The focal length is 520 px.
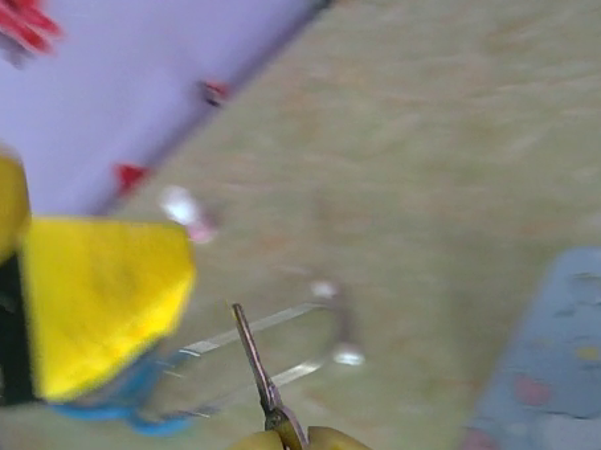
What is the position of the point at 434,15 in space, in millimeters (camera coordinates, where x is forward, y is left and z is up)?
(611, -154, 240)

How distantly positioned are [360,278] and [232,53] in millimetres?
496

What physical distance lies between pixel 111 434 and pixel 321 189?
27.0cm

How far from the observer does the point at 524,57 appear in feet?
1.59

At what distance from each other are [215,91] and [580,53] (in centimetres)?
47.6

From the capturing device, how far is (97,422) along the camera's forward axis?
39.3cm

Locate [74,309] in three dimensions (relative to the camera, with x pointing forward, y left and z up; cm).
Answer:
(14.3, 6.4, -2.4)

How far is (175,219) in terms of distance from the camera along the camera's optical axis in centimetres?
47.8

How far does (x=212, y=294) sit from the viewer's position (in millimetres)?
441

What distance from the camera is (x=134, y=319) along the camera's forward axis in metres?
0.14

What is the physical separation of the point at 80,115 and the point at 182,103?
0.473 feet

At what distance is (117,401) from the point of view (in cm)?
39.2

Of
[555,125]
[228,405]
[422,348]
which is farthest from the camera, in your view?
[555,125]

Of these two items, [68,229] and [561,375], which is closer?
[68,229]

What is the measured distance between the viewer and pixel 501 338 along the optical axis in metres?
0.31

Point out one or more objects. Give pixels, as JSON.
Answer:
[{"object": "key", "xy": [256, 358]}]

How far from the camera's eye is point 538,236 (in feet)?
1.14

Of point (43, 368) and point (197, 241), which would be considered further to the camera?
point (197, 241)
